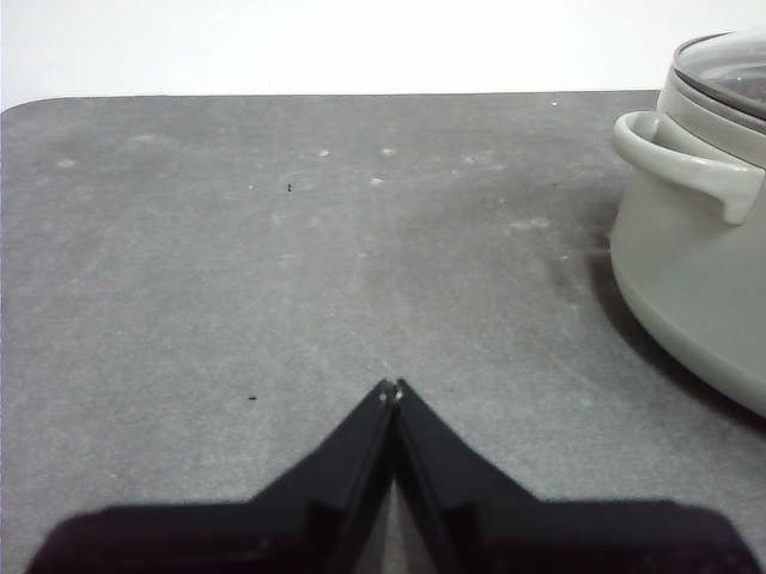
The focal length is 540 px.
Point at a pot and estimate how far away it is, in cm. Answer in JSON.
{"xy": [700, 227], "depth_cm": 24.0}
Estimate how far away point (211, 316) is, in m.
0.32
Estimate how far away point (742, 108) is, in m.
0.22
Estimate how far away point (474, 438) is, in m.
0.25
